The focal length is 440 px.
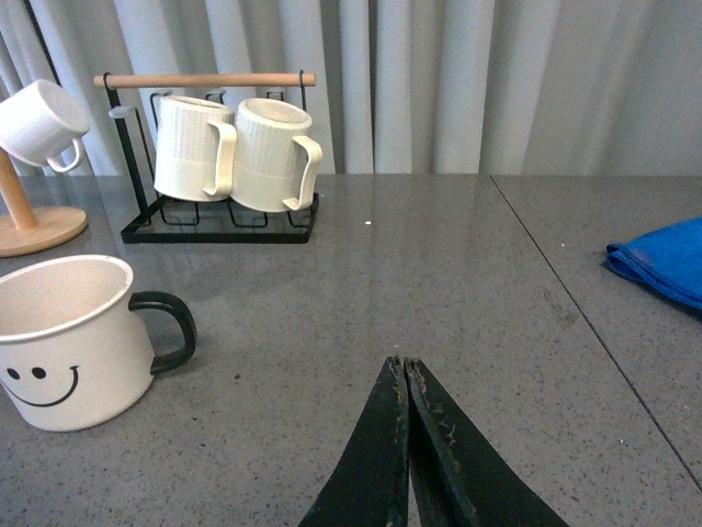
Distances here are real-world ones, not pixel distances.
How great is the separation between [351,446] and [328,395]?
0.248 metres

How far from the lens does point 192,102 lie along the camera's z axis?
0.466 m

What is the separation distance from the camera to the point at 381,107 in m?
0.679

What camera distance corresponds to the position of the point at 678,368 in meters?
0.329

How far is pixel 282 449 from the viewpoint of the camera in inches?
10.72

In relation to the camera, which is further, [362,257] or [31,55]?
[31,55]

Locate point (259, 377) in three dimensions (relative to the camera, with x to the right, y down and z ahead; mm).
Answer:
(-69, 81, 326)

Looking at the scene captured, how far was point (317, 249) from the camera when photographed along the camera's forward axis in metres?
0.502

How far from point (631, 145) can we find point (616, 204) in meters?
0.180

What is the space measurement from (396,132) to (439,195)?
0.136m

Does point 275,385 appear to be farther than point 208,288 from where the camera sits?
No

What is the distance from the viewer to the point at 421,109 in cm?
69.2

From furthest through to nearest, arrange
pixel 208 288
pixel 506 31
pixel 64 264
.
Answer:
pixel 506 31 → pixel 208 288 → pixel 64 264

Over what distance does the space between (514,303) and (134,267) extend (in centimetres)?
39.4

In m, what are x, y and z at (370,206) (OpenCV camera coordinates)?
(0.026, -0.086, 0.608)

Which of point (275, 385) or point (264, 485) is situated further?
point (275, 385)

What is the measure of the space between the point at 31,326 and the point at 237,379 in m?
0.144

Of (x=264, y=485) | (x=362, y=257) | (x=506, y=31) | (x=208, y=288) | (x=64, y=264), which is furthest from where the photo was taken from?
(x=506, y=31)

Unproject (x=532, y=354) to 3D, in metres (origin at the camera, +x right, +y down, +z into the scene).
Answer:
(0.143, 0.067, 0.345)

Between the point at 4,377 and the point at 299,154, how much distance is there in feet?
0.988

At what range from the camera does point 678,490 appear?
247 mm

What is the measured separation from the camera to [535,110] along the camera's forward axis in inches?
26.66

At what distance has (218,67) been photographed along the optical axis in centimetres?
64.4
